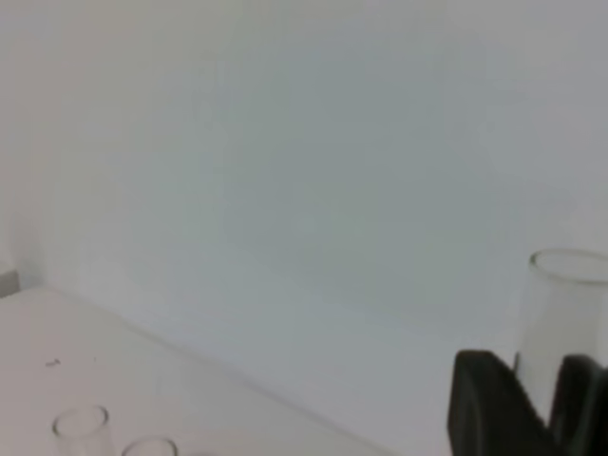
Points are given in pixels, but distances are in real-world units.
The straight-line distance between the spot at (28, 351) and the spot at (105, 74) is 0.235 m.
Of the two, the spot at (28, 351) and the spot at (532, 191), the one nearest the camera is the spot at (532, 191).
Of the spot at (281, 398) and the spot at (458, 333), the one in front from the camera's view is the spot at (458, 333).
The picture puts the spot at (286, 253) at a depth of 0.394 m.
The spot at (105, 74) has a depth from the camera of 0.451 m.
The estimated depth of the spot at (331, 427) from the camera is 0.406 m.
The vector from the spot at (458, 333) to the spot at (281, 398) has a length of 0.156 m.
